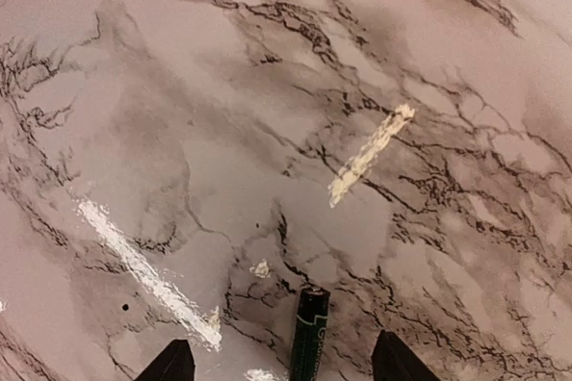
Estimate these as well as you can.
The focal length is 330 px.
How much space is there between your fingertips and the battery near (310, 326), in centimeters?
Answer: 1.7 cm
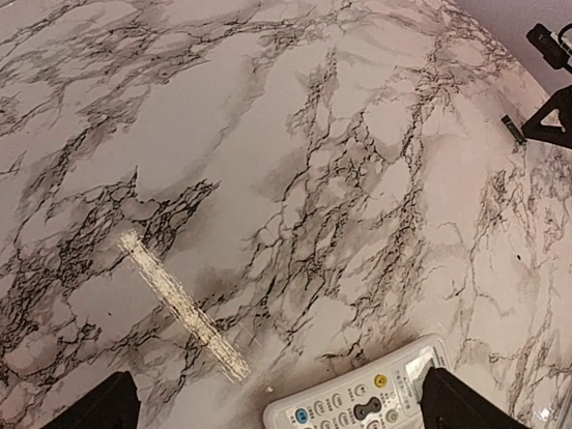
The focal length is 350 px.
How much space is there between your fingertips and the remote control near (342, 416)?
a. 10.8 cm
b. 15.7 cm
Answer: a.
